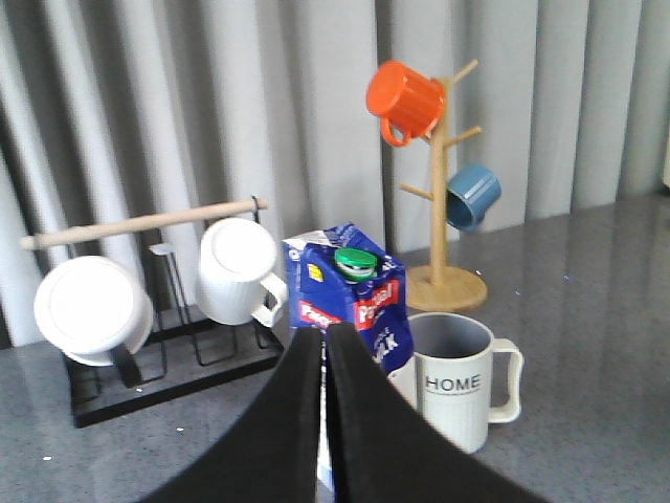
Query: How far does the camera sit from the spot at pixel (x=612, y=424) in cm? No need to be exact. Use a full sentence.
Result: The spot at pixel (x=612, y=424) is at a depth of 46 cm.
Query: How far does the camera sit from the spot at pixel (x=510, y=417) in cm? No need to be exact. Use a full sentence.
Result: The spot at pixel (x=510, y=417) is at a depth of 46 cm.
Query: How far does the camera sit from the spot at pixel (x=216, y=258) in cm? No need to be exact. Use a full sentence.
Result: The spot at pixel (x=216, y=258) is at a depth of 49 cm.
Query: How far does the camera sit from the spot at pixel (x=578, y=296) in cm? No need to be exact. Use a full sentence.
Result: The spot at pixel (x=578, y=296) is at a depth of 68 cm.
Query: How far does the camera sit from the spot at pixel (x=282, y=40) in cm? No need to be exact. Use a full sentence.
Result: The spot at pixel (x=282, y=40) is at a depth of 70 cm.
